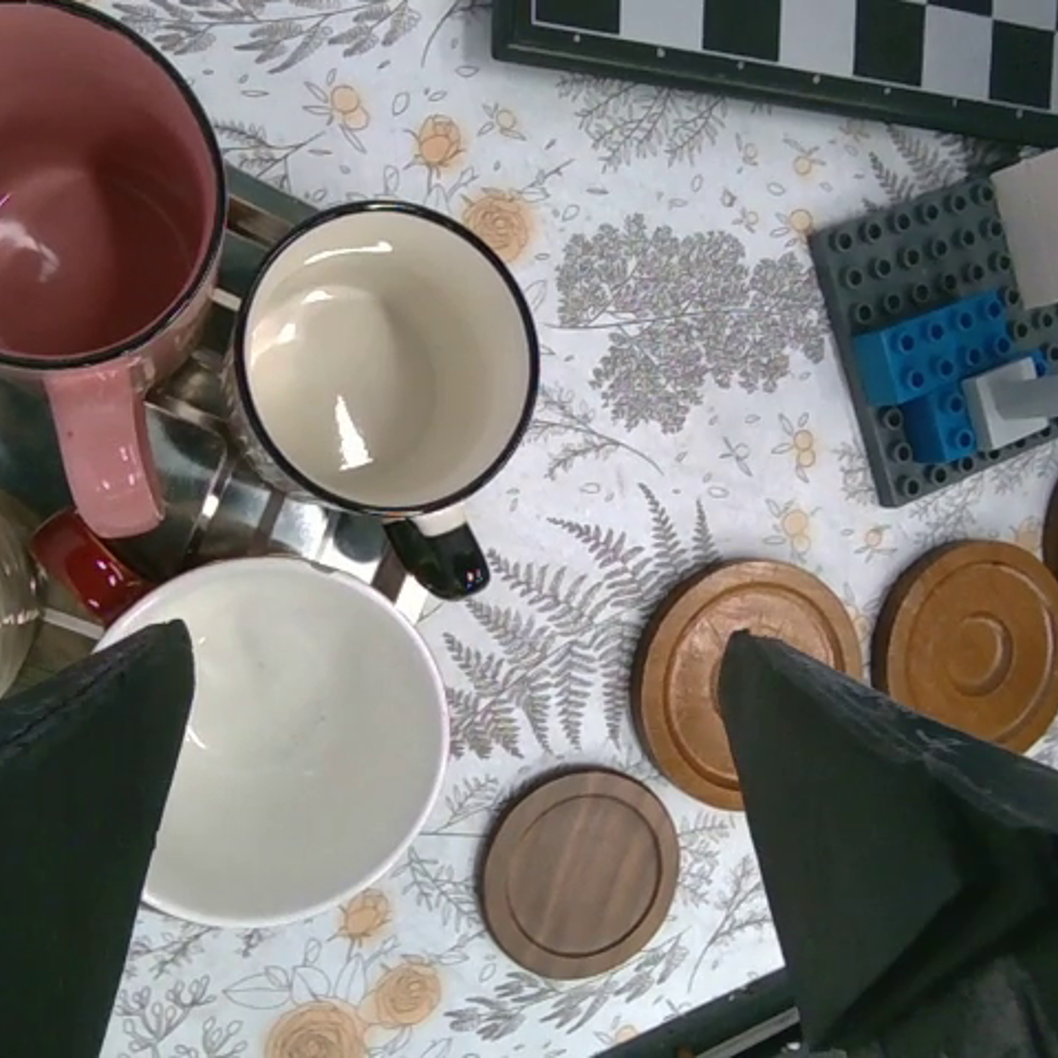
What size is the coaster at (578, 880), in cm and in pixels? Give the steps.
Actual size ≈ 8.7 cm
Edge pixels: (579, 772), (579, 977)
Size in the image = 977 - 772 = 205 px
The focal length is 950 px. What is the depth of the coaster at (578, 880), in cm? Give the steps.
Depth = focal length * actual size / size in the image = 950 * 8.7 / 205 = 40.3 cm
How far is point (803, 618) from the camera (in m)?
0.413
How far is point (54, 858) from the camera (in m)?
0.101
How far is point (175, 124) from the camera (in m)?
0.245
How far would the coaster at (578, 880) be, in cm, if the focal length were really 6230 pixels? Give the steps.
Depth = focal length * actual size / size in the image = 6230 * 8.7 / 205 = 264.4 cm
